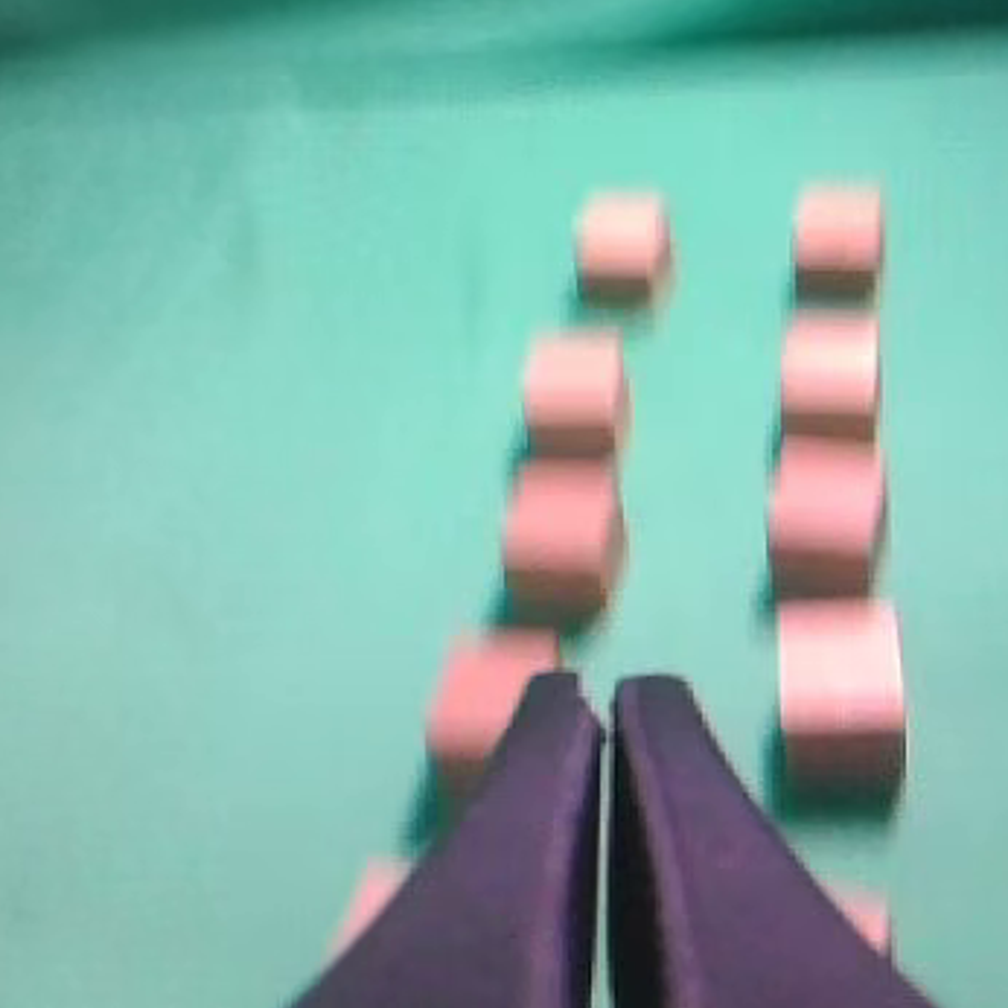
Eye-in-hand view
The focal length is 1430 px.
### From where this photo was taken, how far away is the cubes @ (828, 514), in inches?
roughly 15.5 in

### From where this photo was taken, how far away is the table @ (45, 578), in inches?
roughly 17.6 in

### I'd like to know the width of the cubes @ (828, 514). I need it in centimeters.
roughly 3.0 cm

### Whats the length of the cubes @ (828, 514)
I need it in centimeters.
roughly 4.3 cm

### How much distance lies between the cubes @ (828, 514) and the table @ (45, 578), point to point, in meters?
roughly 0.242 m

